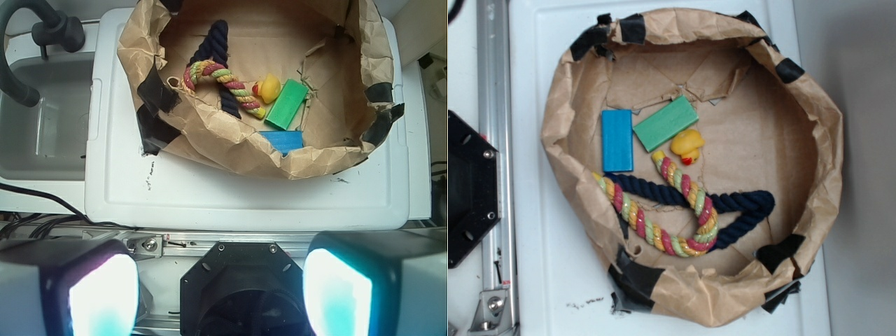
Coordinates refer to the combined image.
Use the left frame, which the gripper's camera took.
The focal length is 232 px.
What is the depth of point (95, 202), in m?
0.284
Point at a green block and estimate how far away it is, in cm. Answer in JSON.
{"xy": [287, 105], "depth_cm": 27.7}
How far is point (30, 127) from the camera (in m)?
0.306
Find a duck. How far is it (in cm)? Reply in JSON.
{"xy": [267, 88], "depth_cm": 27.3}
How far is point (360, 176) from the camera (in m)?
0.274
